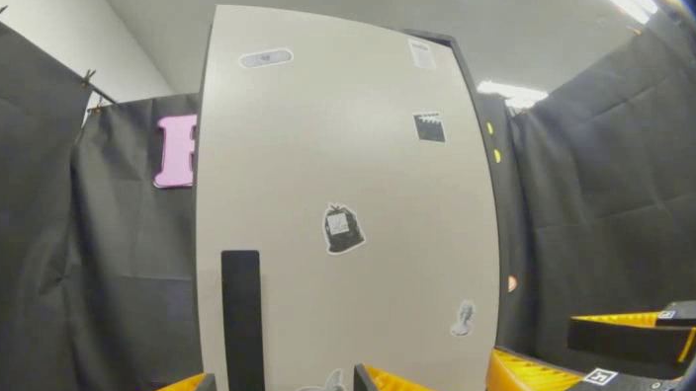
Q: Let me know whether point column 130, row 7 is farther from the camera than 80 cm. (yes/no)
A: yes
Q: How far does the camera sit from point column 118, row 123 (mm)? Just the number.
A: 1086
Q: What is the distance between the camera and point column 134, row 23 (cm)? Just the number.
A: 192
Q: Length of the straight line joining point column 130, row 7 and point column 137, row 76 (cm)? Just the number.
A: 78
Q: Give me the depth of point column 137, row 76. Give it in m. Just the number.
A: 2.22
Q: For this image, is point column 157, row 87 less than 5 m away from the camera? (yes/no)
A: yes
